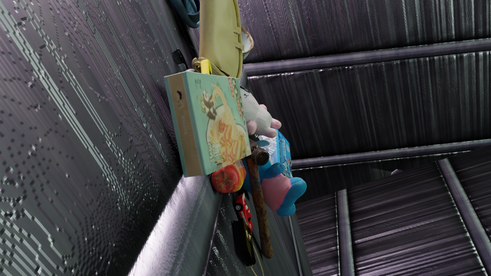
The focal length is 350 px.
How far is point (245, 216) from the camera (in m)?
0.74
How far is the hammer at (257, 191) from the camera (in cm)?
80.1
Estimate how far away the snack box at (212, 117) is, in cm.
55.9
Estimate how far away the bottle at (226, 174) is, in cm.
67.4
